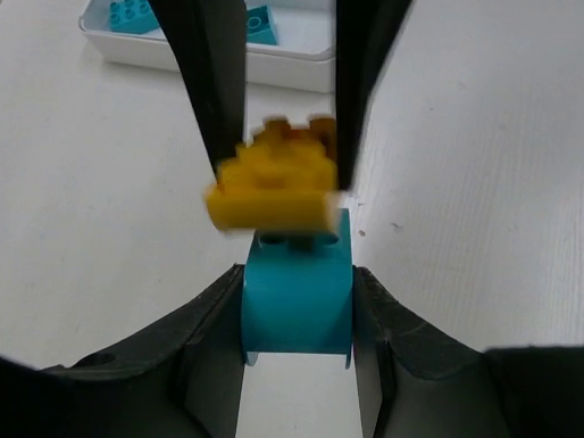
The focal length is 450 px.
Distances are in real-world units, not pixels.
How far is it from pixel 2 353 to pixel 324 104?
35.2 centimetres

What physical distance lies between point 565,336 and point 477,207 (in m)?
0.11

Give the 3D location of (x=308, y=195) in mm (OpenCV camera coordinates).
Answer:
(4, -6, 117)

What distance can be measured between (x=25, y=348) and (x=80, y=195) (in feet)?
0.46

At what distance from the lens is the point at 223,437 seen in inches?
4.18

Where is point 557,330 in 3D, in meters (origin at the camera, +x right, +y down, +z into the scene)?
(0.184, 0.077, 0.296)

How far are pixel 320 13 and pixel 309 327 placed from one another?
1.219ft

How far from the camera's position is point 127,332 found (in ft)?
1.21

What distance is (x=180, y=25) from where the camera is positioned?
11.1 cm

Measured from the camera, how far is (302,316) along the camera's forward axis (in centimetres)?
12.8

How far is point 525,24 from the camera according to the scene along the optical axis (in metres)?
0.38

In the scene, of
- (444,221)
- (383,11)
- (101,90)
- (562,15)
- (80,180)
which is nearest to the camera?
(383,11)

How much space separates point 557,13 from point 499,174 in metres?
0.16

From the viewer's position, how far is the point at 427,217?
1.125 feet

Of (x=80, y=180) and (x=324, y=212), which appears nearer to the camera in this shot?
(x=324, y=212)

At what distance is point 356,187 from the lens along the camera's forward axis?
36.5 centimetres

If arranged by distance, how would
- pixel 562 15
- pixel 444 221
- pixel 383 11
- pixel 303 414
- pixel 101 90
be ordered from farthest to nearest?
pixel 101 90
pixel 562 15
pixel 444 221
pixel 303 414
pixel 383 11

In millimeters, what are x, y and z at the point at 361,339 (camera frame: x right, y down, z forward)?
(17, 30, 109)

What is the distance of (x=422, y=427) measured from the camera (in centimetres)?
5.2

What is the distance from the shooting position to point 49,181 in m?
0.44

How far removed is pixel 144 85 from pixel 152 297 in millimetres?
215

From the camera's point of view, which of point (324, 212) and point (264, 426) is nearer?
point (324, 212)

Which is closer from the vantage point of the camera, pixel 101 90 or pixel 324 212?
pixel 324 212
